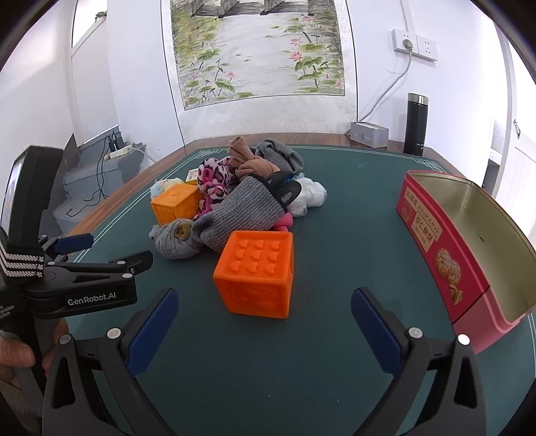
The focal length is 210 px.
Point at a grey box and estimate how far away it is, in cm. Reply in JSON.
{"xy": [369, 134], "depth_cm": 50.0}
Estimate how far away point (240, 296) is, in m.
0.147
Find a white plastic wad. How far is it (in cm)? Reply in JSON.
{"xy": [310, 195], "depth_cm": 25.8}
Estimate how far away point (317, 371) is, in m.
0.119
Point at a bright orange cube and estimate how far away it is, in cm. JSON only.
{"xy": [256, 273], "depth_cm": 13.9}
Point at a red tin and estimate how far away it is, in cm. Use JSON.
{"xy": [432, 231], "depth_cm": 16.9}
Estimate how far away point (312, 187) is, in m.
0.265
